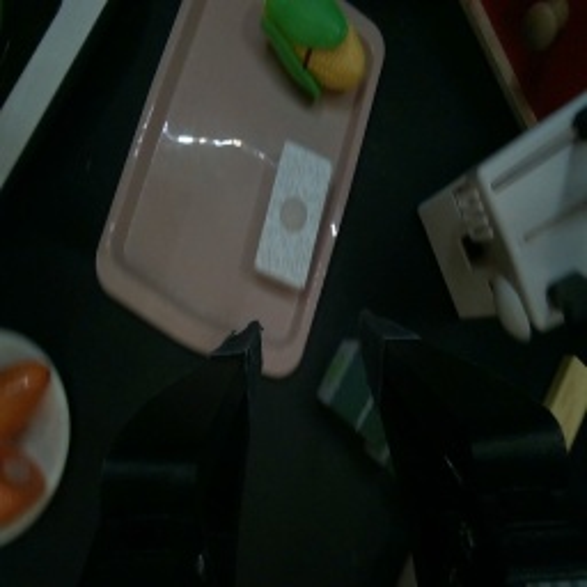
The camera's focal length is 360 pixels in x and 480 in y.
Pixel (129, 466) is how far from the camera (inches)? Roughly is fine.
3
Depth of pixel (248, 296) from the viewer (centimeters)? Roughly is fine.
27
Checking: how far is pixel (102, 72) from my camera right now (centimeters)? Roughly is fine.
27
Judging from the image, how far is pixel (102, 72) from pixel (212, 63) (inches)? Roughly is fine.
3
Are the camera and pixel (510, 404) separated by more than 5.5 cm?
Yes
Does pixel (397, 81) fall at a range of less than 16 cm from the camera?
No
